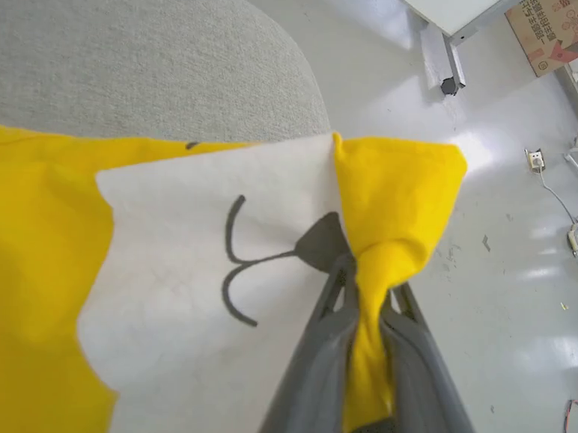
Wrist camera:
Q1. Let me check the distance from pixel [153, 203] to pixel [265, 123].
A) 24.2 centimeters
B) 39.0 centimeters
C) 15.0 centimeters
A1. C

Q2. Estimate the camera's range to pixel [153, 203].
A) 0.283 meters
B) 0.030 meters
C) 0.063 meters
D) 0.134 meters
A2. D

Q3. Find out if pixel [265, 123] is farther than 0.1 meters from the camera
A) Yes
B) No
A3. A

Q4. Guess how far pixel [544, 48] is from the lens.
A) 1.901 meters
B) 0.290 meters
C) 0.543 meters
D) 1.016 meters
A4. A

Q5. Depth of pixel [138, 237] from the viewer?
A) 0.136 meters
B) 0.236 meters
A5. A

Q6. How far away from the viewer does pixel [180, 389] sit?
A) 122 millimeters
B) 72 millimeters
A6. A

